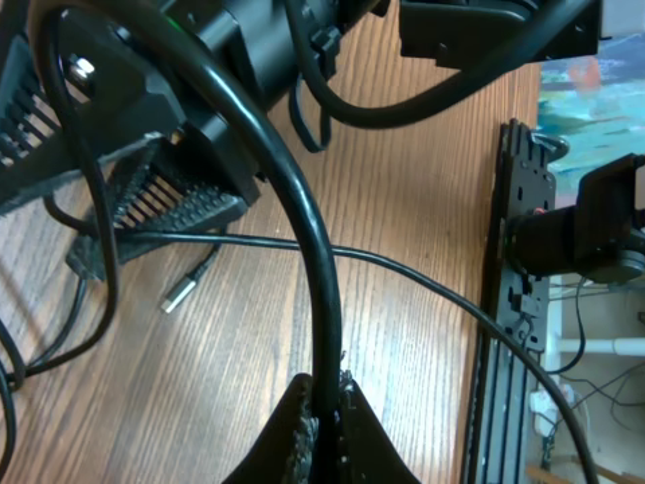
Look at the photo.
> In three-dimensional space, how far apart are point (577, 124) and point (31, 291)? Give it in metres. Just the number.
1.211
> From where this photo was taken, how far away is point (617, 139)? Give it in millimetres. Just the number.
1113
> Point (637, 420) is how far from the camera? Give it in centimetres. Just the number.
181.0
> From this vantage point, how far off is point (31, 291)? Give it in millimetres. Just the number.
280
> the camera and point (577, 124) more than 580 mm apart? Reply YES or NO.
YES
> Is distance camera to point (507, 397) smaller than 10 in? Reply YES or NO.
NO
